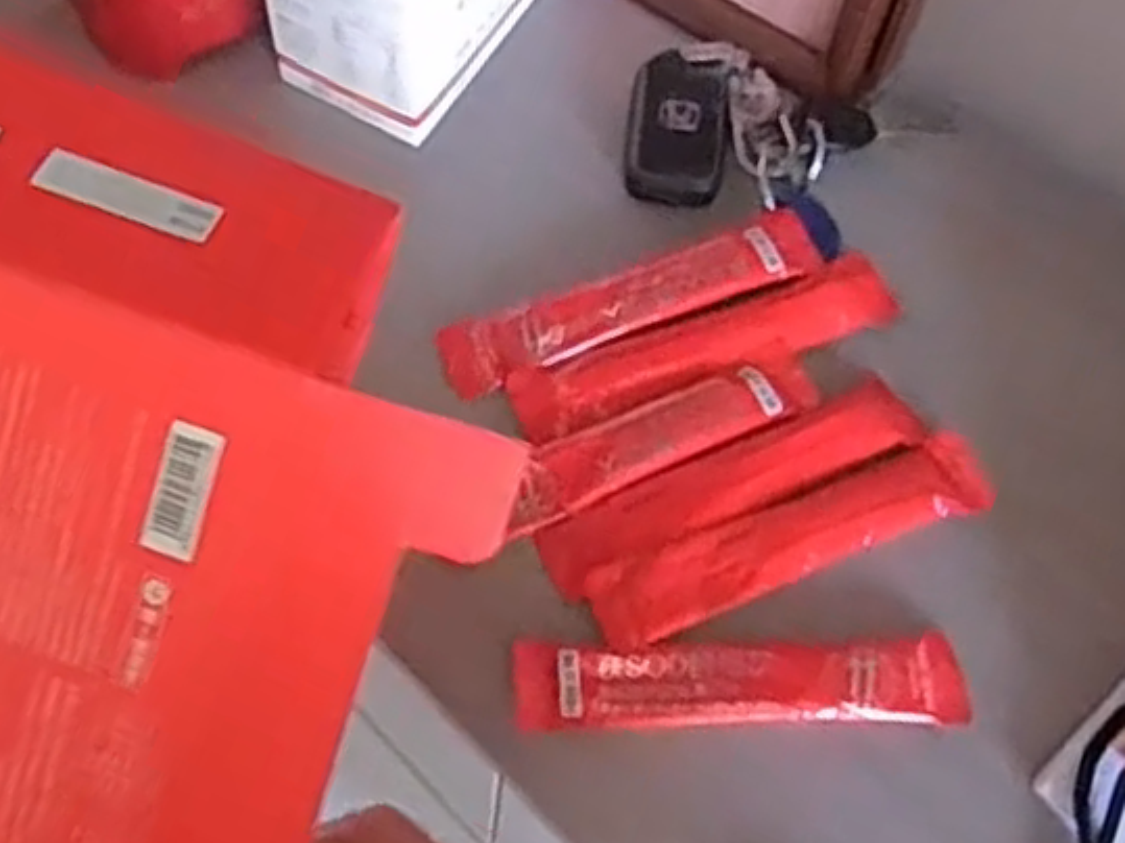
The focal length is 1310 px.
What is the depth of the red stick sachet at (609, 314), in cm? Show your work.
Edges: (443, 371), (811, 235)
True span ≈ 14.9 cm
Span in pixels = sqrt((811 - 443)^2 + (371 - 235)^2) = 392 px
Depth = focal length * true span / span in pixels = 1310 * 14.9 / 392 = 49.8 cm
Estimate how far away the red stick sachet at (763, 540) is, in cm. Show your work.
Edges: (596, 620), (979, 464)
True span ≈ 14.1 cm
Span in pixels = sqrt((979 - 596)^2 + (620 - 464)^2) = 414 px
Depth = focal length * true span / span in pixels = 1310 * 14.1 / 414 = 44.6 cm
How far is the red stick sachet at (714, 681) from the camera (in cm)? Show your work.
Edges: (511, 687), (965, 678)
True span ≈ 14.8 cm
Span in pixels = sqrt((965 - 511)^2 + (687 - 678)^2) = 454 px
Depth = focal length * true span / span in pixels = 1310 * 14.8 / 454 = 42.7 cm
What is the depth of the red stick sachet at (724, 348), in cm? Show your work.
Edges: (518, 421), (886, 281)
True span ≈ 14.6 cm
Span in pixels = sqrt((886 - 518)^2 + (421 - 281)^2) = 394 px
Depth = focal length * true span / span in pixels = 1310 * 14.6 / 394 = 48.5 cm
